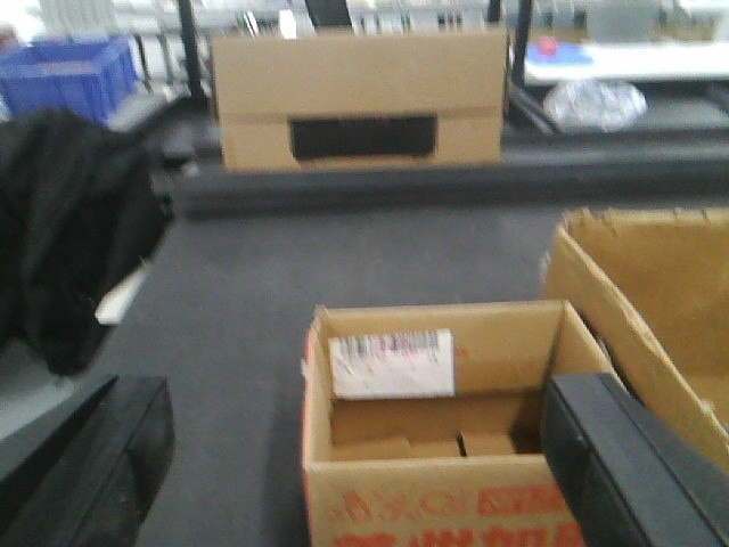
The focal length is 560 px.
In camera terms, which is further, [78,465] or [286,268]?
[286,268]

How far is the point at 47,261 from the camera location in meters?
1.144

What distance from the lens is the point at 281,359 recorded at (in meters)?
0.648

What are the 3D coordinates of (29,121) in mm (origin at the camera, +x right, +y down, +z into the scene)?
(-649, -259, 1143)

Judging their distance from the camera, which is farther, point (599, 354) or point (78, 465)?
point (599, 354)

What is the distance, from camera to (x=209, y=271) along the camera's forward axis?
32.78 inches

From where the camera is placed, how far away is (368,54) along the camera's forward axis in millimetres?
825

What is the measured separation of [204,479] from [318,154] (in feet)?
1.773

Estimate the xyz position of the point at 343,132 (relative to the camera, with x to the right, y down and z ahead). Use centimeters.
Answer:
(-1.1, -18.4, 88.5)

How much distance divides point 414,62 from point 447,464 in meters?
0.655

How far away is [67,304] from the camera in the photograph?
47.36 inches

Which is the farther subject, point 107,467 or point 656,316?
point 656,316

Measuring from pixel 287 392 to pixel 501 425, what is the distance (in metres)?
0.226

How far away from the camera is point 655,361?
1.150 ft

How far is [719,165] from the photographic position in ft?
3.072

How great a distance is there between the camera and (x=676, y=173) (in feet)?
3.074

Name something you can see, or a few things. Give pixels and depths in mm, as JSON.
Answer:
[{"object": "open printed box", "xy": [399, 501], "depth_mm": 329}]

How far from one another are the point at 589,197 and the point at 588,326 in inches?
22.20
